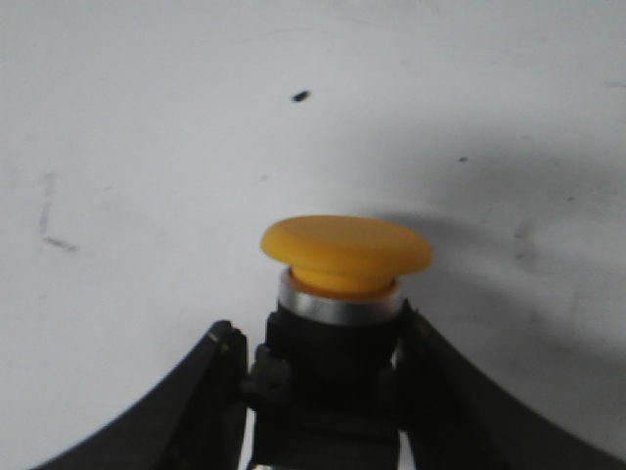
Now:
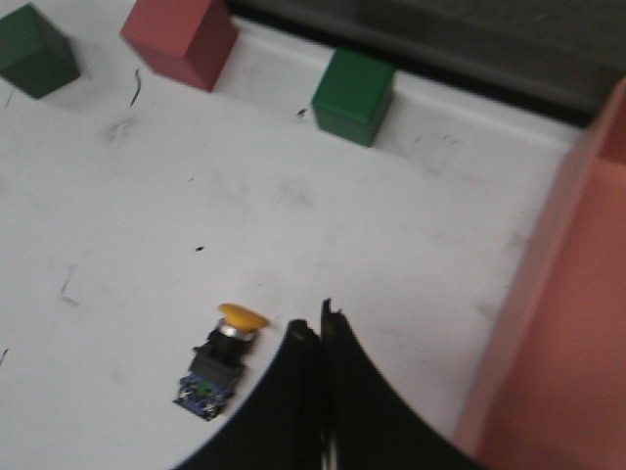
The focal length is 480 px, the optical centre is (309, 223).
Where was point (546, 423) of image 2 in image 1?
out of view
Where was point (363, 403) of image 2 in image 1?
on the gripper
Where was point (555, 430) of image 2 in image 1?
out of view
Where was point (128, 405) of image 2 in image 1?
hidden
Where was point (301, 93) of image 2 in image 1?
out of view
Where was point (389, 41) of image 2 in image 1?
out of view
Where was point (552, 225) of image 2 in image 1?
out of view
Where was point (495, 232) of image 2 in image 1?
out of view
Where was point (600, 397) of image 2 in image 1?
out of view
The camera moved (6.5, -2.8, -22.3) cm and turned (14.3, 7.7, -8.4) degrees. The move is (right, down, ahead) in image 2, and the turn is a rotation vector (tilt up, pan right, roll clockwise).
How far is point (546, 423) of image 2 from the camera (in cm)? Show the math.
In image 1: out of view, so can't triangulate
Depth: about 33.3 cm
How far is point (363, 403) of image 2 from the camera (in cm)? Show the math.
In image 1: it moves with the camera, so can't triangulate
Depth: about 7.7 cm
